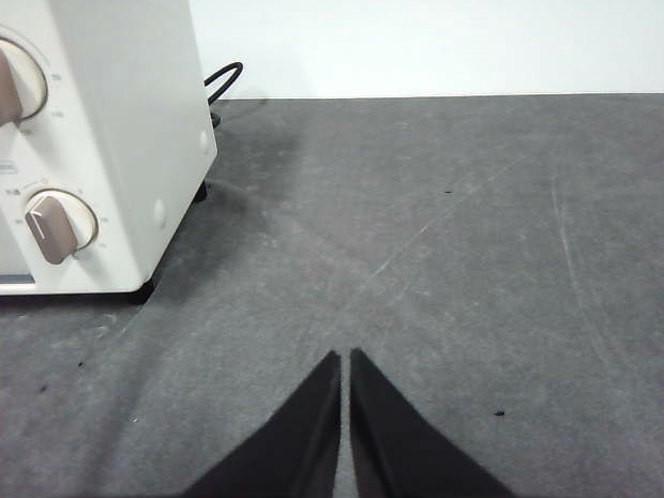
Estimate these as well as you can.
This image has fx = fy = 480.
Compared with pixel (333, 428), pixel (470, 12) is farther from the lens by 51.5 cm.
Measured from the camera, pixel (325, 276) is 34.5 cm away.
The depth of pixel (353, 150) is 53.3 cm.
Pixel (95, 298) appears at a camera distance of 33.3 cm.
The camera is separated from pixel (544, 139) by 53.7 cm.
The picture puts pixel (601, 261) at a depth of 34.6 cm.
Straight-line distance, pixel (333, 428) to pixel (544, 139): 52.2 cm.
